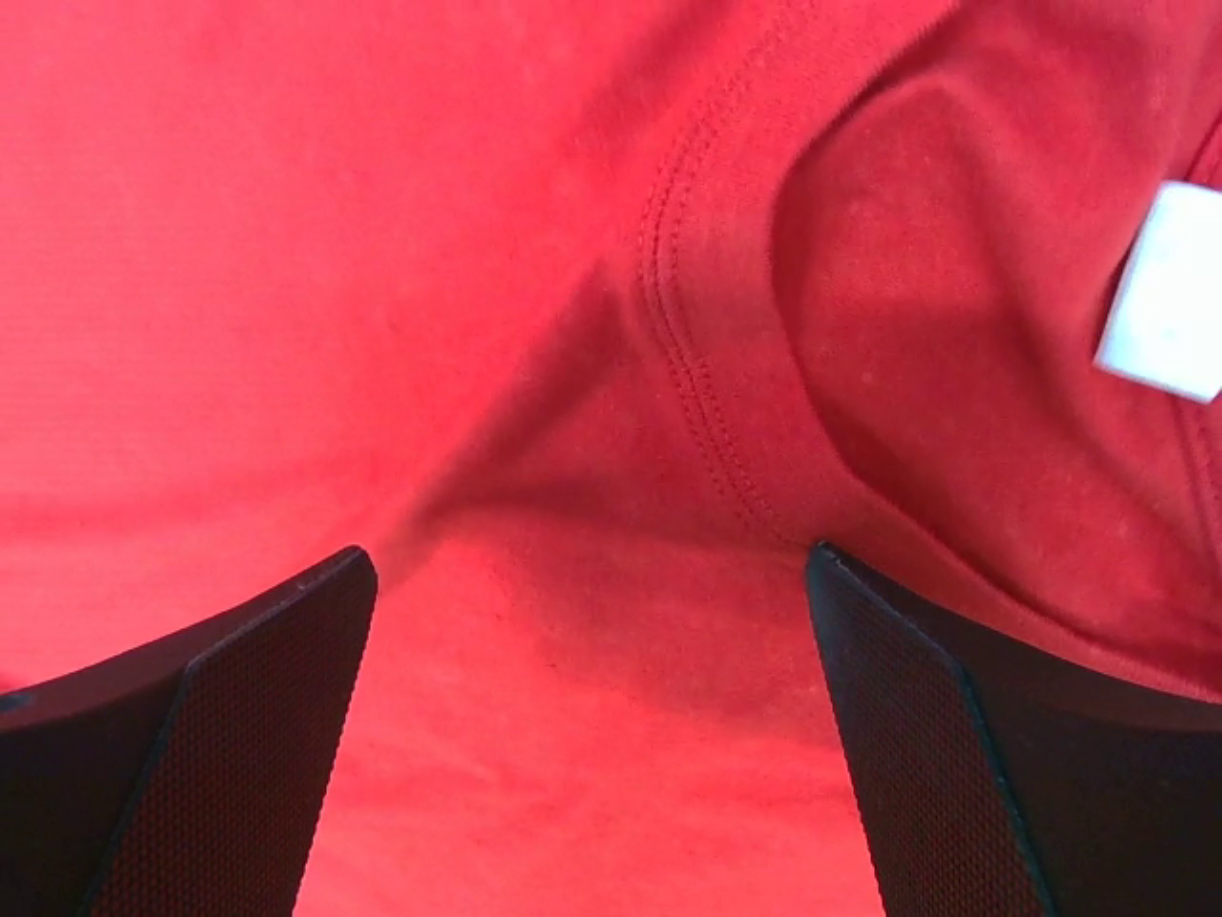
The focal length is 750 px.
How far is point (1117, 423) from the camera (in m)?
0.122
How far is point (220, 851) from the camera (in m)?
0.092
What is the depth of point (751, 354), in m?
0.136
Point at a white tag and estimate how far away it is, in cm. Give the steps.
Pixel: (1159, 293)
Endpoints: (1158, 191), (1158, 388)
Apparent size = 388 - 191 = 197 px
Real size ≈ 3.0 cm
Depth = focal length * real size / apparent size = 750 * 3.0 / 197 = 11.4 cm
